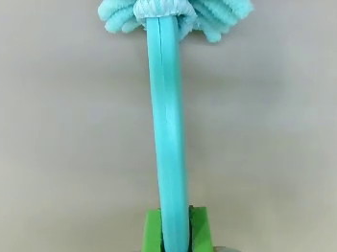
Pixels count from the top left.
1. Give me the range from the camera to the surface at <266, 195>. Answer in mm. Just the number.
187
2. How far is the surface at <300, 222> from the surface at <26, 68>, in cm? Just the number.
18.2
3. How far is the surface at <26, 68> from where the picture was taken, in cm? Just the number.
18.9
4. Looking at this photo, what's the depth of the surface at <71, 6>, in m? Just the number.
0.183
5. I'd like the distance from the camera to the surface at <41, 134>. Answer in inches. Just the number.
7.6
